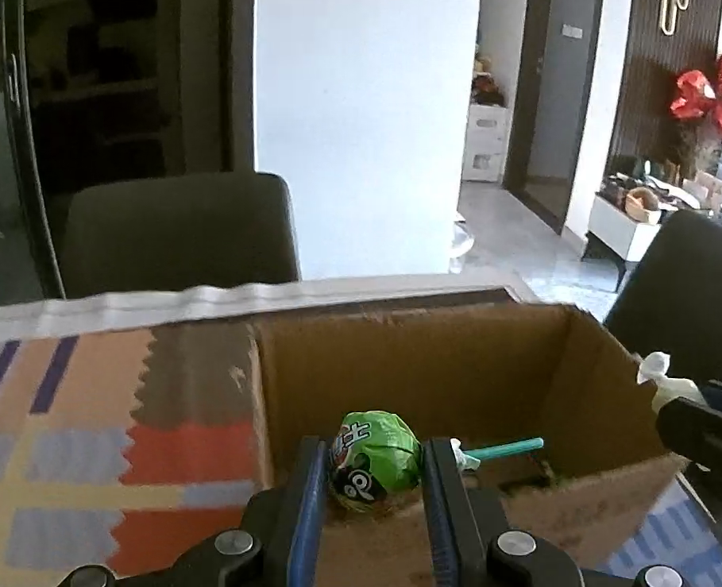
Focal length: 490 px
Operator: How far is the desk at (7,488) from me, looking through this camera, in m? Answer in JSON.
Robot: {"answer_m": 0.322}
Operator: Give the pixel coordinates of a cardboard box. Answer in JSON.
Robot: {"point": [460, 376]}
